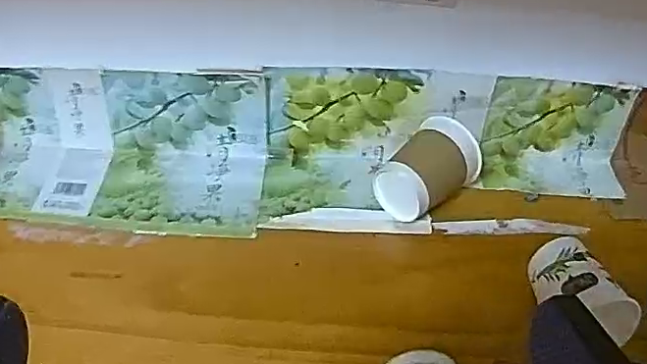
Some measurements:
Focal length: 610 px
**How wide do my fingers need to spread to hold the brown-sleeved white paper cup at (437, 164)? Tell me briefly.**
6.0 cm

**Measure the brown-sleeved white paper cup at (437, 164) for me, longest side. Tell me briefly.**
My estimate is 10.5 cm.

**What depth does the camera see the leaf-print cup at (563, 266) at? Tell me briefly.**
The camera is 41.0 cm from the leaf-print cup at (563, 266).

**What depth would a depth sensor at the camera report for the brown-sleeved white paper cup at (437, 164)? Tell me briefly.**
50.4 cm.

